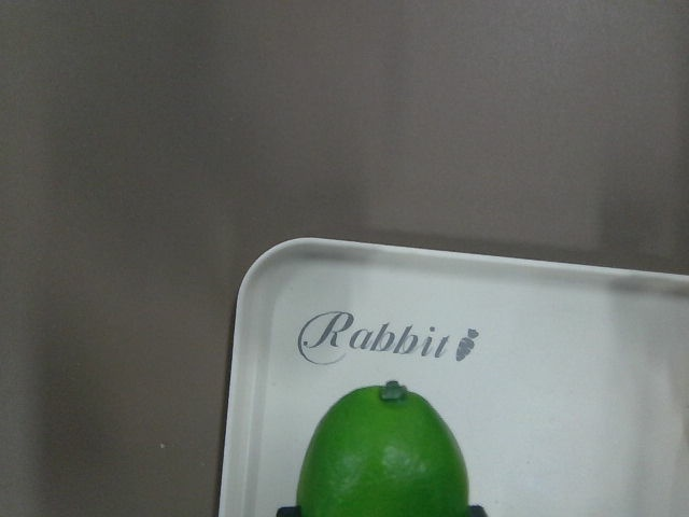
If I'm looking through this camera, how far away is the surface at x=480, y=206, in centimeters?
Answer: 24.5cm
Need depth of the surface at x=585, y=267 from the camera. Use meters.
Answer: 0.232m
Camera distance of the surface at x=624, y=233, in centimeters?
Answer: 24.3cm
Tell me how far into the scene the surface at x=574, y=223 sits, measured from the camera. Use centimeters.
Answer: 24.3cm
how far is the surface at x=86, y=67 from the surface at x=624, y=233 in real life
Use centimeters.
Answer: 27.6cm
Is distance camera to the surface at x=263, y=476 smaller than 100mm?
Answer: no
